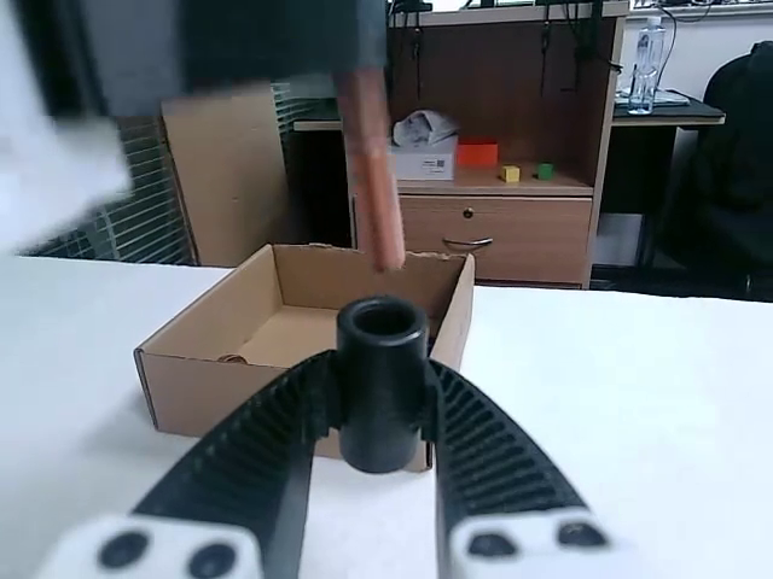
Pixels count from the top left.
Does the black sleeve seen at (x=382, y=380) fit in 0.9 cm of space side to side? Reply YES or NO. NO
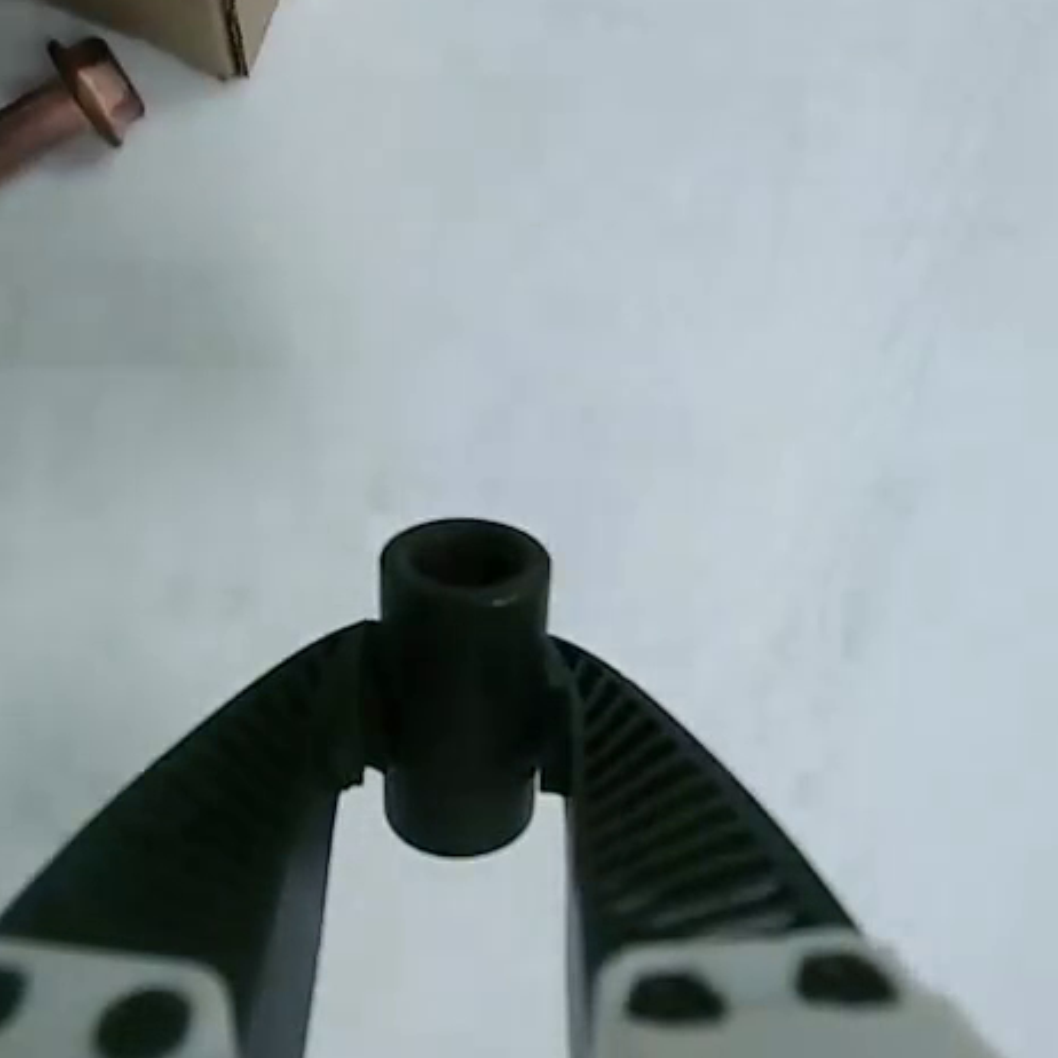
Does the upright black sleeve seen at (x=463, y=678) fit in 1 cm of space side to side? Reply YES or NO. NO
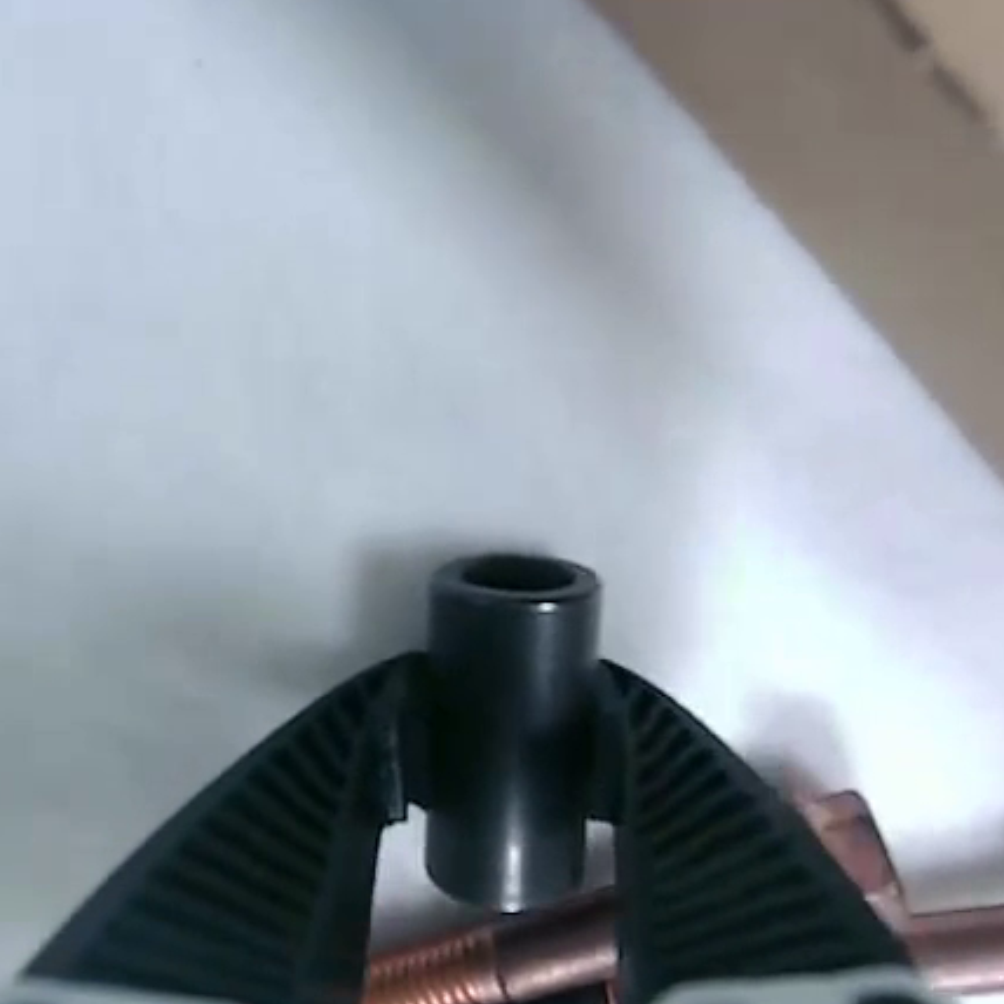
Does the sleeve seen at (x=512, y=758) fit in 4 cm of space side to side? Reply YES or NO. YES
